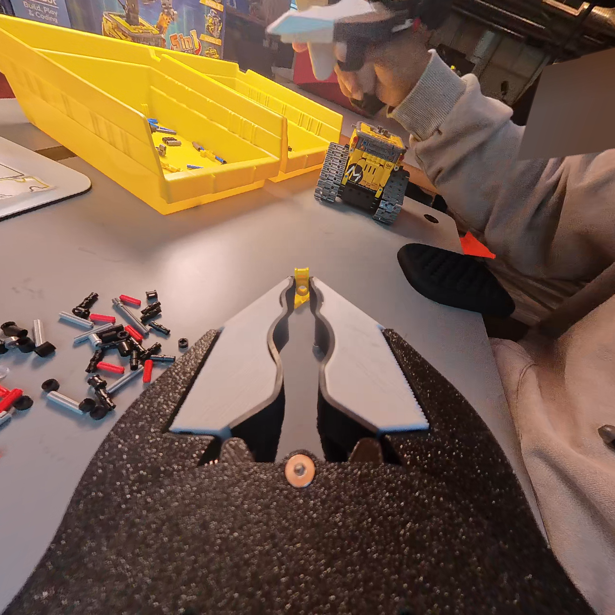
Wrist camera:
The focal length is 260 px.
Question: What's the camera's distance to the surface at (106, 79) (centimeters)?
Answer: 40cm

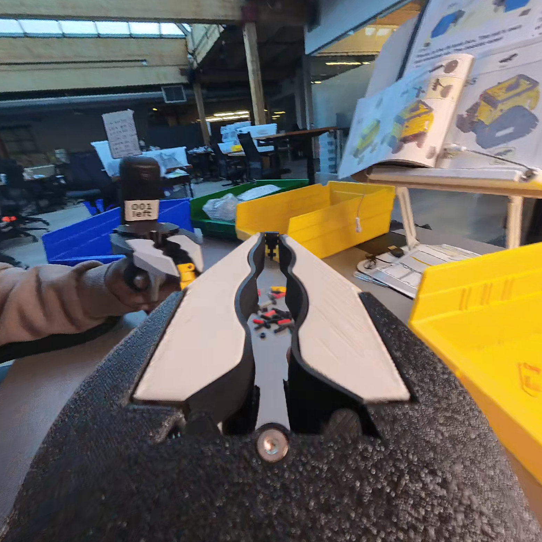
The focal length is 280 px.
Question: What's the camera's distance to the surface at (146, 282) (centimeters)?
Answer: 31cm

